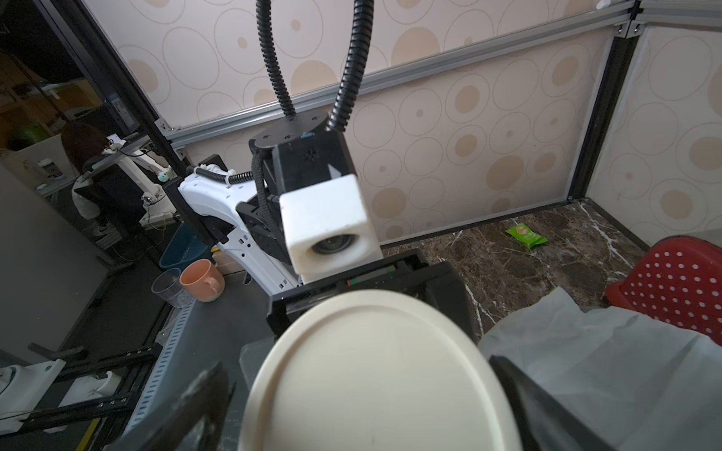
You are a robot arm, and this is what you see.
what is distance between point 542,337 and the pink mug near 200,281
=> 775 mm
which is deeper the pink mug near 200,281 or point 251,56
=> the pink mug near 200,281
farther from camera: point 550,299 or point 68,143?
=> point 68,143
